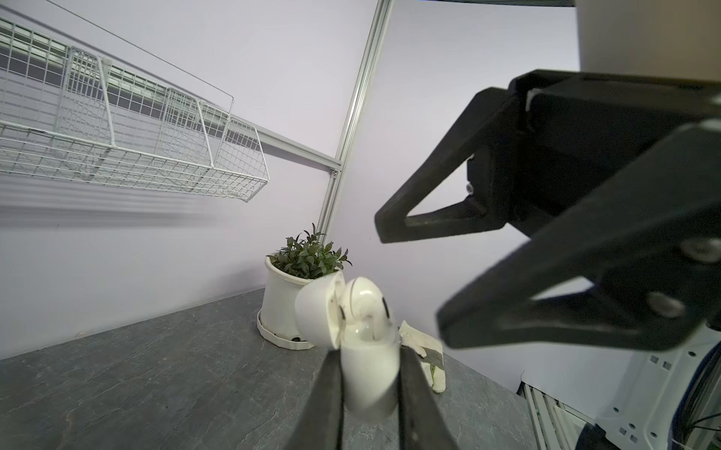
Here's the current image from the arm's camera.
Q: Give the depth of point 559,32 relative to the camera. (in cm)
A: Looks like 66.0 cm.
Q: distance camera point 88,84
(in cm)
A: Estimated at 32.8 cm.
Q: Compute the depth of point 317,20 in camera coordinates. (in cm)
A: Roughly 64.1 cm from the viewpoint.
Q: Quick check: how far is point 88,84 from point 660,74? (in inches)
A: I get 21.0 in.
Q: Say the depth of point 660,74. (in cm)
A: Somewhere near 8.4 cm.
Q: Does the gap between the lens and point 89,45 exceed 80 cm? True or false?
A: false
